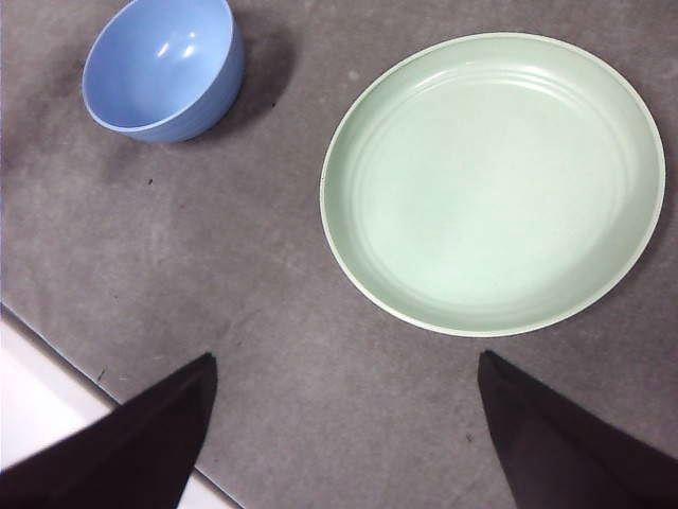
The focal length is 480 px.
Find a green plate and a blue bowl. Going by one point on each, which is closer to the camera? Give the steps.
Green plate: pixel (493, 179), depth ≈ 31.4 cm
Blue bowl: pixel (163, 73), depth ≈ 42.7 cm
Compare the depths: 31.4 < 42.7
Closer: green plate
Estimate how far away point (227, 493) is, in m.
0.304
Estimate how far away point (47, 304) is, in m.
0.397
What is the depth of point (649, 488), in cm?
6.7
